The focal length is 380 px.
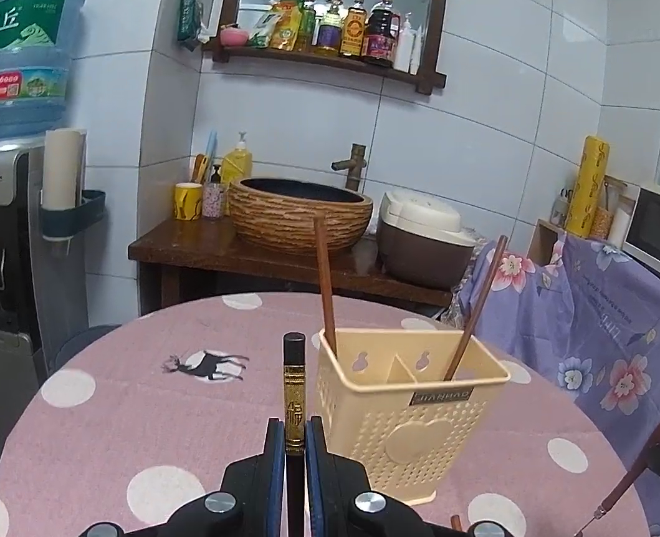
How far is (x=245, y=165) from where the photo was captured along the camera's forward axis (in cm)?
117.1

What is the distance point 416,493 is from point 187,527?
30.6 cm

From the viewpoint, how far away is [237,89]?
44.86 inches

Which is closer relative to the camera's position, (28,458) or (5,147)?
(28,458)

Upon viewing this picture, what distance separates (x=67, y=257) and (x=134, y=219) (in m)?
0.200

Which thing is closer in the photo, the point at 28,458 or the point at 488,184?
the point at 28,458

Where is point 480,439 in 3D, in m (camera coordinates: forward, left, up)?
(0.410, -0.190, -0.201)

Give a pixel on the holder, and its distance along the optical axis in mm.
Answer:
[410,412], 241 mm

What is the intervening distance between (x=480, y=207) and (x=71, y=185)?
1251 mm

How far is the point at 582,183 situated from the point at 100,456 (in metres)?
1.426

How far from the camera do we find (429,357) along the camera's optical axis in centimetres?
31.5

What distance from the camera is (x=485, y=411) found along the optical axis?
27.0 centimetres

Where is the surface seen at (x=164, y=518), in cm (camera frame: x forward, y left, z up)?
(23.8, 13.3, -19.8)

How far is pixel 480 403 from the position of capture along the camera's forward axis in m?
0.262

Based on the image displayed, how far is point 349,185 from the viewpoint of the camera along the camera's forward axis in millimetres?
1188

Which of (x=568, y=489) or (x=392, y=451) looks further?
(x=568, y=489)

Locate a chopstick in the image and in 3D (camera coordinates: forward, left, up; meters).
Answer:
(293, 387), at (0.106, 0.010, -0.034)

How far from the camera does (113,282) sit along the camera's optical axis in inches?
36.08

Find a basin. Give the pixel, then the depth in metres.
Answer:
[301, 212], 0.856 metres

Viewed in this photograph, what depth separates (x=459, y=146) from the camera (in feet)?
4.041
